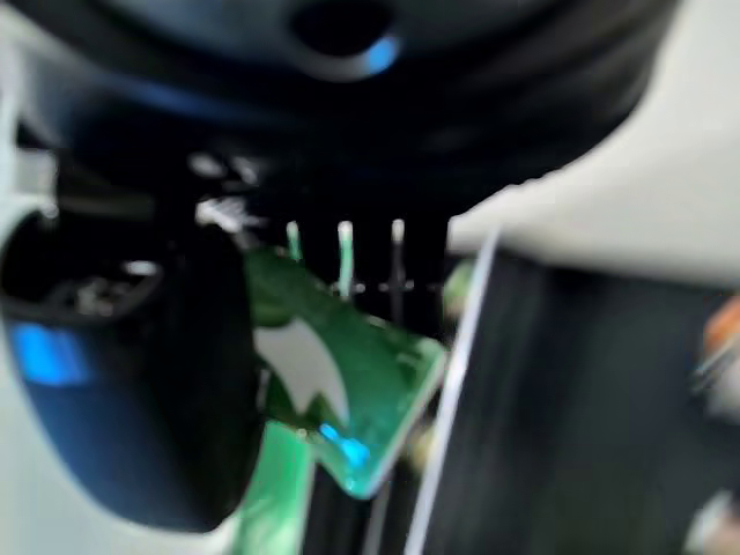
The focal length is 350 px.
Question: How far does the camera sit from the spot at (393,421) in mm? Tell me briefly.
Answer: 91 mm.

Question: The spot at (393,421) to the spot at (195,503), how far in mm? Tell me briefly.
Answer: It's about 47 mm.

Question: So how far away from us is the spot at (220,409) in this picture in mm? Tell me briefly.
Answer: Its depth is about 69 mm.

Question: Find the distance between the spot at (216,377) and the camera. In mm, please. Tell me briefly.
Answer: Estimated at 66 mm.

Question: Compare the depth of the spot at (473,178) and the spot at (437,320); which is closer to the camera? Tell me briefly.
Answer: the spot at (473,178)

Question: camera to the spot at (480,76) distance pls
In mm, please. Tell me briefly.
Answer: Roughly 48 mm from the viewpoint.

